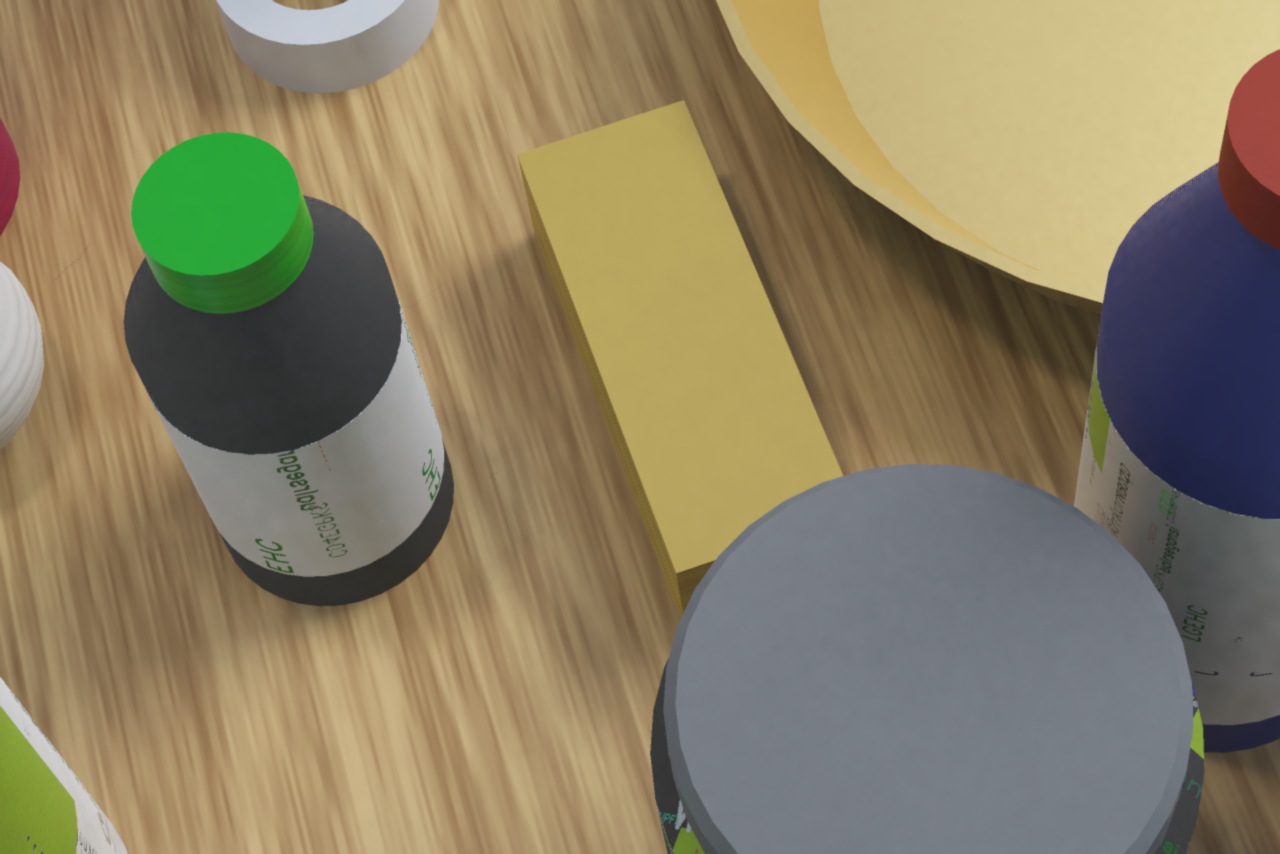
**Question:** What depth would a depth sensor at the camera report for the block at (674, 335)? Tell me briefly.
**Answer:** Somewhere near 53.8 cm.

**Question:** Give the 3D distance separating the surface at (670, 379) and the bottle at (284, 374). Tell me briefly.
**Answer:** Straight line: 9.1 cm.

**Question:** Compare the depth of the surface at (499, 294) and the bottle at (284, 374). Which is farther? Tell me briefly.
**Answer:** My answer is the surface at (499, 294).

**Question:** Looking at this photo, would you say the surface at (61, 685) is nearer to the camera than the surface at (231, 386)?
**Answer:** Nope

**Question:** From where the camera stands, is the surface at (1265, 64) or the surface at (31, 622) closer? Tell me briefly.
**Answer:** I'd say the surface at (1265, 64).

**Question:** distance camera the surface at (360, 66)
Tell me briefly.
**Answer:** Its depth is about 60.7 cm.

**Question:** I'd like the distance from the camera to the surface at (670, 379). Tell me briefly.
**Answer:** Its depth is about 53.3 cm.

